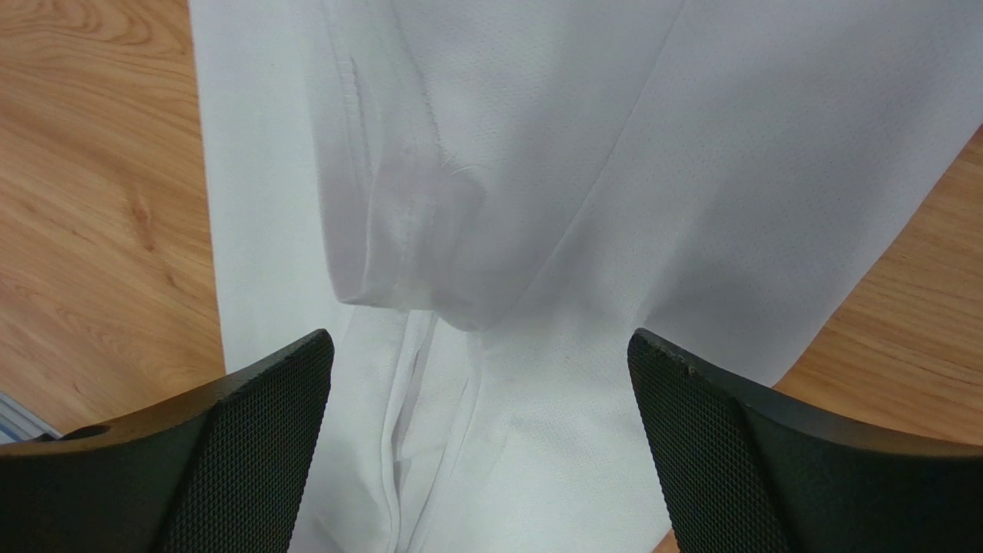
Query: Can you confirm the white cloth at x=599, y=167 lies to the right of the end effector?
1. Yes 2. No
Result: 1.
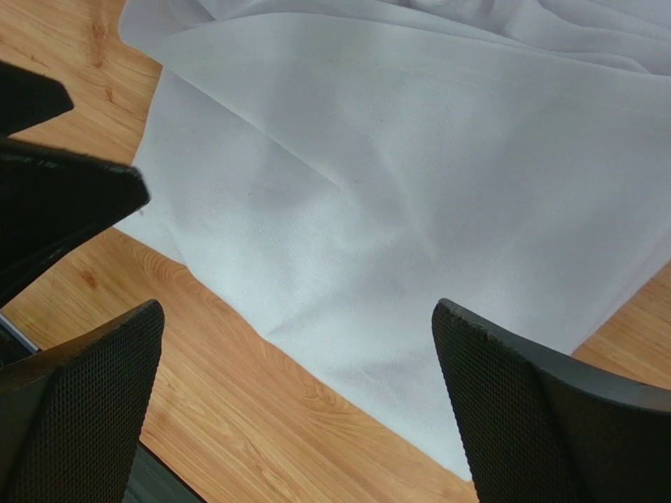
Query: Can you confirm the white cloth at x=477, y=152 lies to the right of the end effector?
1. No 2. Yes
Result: 2.
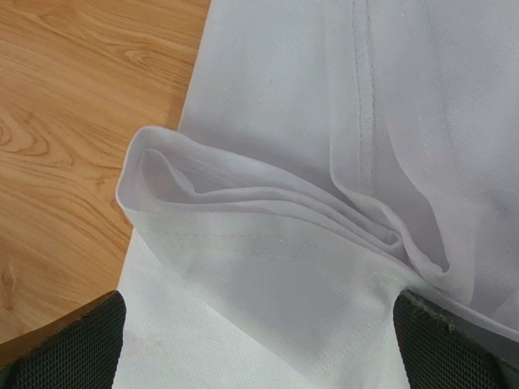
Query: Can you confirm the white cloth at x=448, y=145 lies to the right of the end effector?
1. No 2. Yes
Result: 2.
